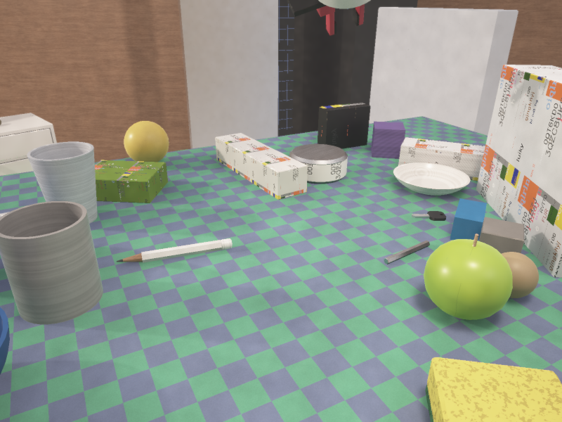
Query: For the log: distance between the bowl located at column 431, row 178 and the spot at column 211, row 399? (Unit: centimetres)
Result: 46.4 centimeters
Query: So how far away from us is the spot at column 327, row 13 in this picture? (Unit: centimetres)
Result: 43.6 centimeters
Query: closer one? the bowl located at column 431, row 178 / the box located at column 129, row 181
Result: the box
Query: State how much farther from the camera the spot at column 211, row 285 is than the spot at column 66, row 379. (Unit: centimetres)
Result: 9.8 centimeters
Query: Could you estimate how far the mug located at column 50, row 261 is from the camera? (Unit: centimetres)
Result: 32.6 centimeters
Query: Estimate how far from the lens the spot at column 435, row 302 is. (Unit: centimetres)
Result: 34.9 centimeters
